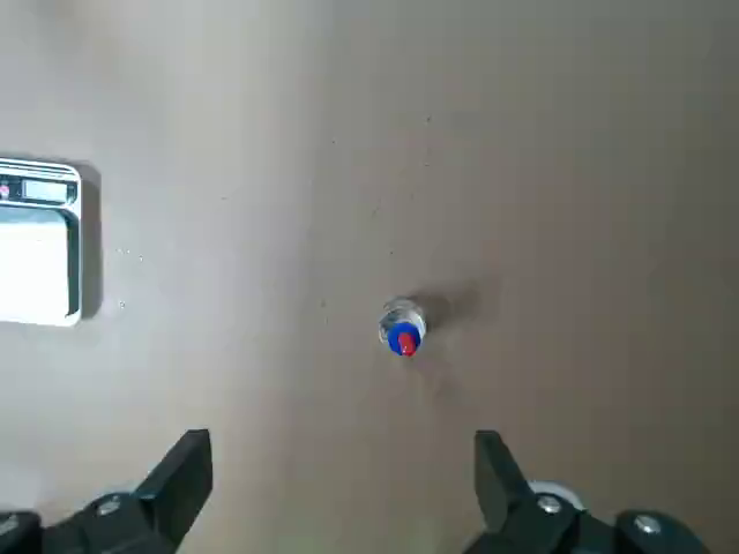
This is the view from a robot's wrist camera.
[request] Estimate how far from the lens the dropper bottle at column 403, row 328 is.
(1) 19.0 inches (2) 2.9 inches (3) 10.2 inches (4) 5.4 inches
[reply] 1
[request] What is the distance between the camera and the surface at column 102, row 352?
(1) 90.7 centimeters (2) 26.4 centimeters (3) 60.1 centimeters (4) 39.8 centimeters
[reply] 3
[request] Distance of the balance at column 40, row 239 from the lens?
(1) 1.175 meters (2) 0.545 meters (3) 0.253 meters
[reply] 2
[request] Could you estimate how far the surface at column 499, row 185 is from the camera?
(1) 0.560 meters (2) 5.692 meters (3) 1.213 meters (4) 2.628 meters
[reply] 1
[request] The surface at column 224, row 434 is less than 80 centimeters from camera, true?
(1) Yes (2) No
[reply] 1
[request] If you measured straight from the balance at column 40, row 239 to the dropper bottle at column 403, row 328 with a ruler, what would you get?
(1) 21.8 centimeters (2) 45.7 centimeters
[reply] 2
